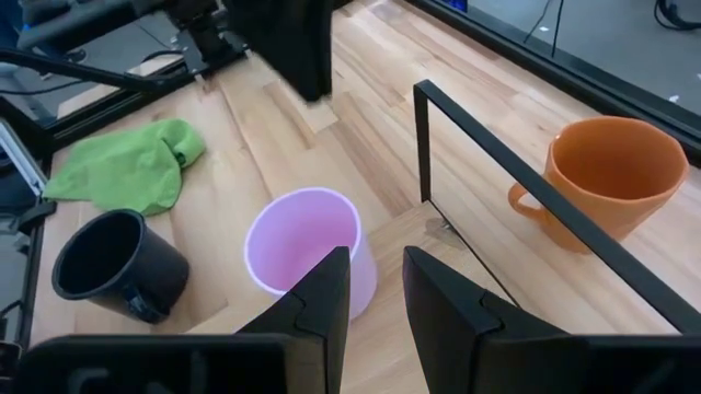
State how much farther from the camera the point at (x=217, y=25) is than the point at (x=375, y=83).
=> approx. 10 centimeters
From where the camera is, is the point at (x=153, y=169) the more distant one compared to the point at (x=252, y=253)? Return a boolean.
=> true
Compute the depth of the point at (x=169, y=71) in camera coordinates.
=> approx. 72 centimeters
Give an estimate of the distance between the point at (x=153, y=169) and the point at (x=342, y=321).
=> approx. 53 centimeters
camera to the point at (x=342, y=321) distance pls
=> approx. 8 centimeters
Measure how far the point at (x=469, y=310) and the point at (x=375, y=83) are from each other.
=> approx. 53 centimeters
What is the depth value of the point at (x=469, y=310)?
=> approx. 7 centimeters
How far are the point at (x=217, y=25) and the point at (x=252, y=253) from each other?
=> approx. 57 centimeters
